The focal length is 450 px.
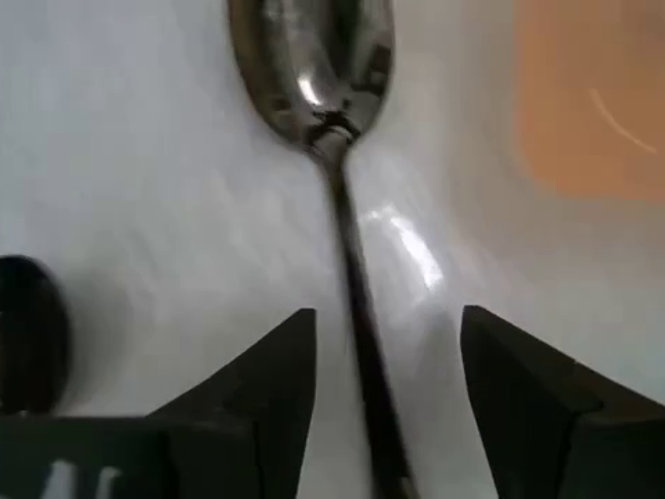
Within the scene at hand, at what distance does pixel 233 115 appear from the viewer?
0.13 m

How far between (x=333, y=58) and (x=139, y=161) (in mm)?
61

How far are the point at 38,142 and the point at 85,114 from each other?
0.01m

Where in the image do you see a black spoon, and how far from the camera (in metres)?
(335, 126), 0.124 metres

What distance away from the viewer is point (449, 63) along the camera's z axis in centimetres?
13.5

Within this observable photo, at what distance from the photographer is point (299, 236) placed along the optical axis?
0.12m

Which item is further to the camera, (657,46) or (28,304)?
(657,46)

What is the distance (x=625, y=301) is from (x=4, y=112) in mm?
184

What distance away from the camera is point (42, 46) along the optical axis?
13.3 cm

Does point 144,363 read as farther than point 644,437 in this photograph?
Yes

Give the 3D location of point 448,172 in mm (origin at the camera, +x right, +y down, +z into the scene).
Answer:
(33, -22, 129)

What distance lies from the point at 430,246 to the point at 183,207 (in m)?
0.07

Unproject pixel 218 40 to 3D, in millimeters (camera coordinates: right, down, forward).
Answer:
(-34, -62, 134)

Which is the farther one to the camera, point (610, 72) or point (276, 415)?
point (610, 72)

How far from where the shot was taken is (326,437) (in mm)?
116

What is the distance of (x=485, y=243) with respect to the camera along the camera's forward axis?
0.413ft

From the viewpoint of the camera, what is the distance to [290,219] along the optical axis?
0.12m

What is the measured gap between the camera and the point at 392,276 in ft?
0.41
